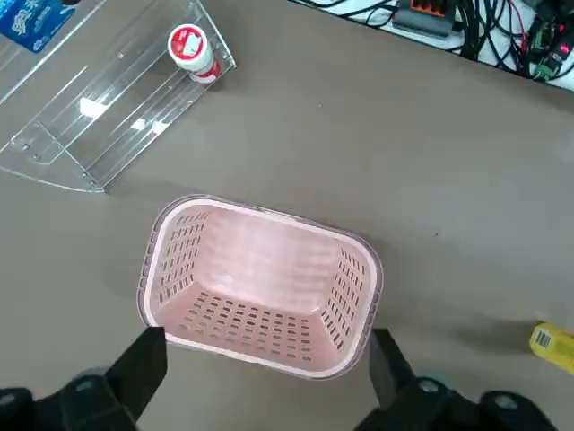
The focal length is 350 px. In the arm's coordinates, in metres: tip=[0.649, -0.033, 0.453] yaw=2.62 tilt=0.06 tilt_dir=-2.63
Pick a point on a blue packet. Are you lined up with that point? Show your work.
Blue packet: pixel (30, 22)
Going straight down, the gripper lands at: (280, 230)
Error right in the image ≈ -0.251 m
Error up in the image ≈ 0.235 m
Image right, in the arm's axes = (cos(yaw), sin(yaw)) = (cos(2.62), sin(2.62)) = (-0.867, 0.498)
Image up, in the arm's axes = (-sin(yaw), cos(yaw)) = (-0.498, -0.867)
Move = error right · image right + error up · image up = -0.251 · (-0.867, 0.498) + 0.235 · (-0.498, -0.867) = (0.101, -0.329) m
Goal = tip + move = (0.649, -0.033) + (0.101, -0.329) = (0.750, -0.362) m
Length of the move = √(0.101² + (-0.329)²) = 0.344 m
Lined up (within 0.02 m)? 0.344 ≥ 0.02, so no
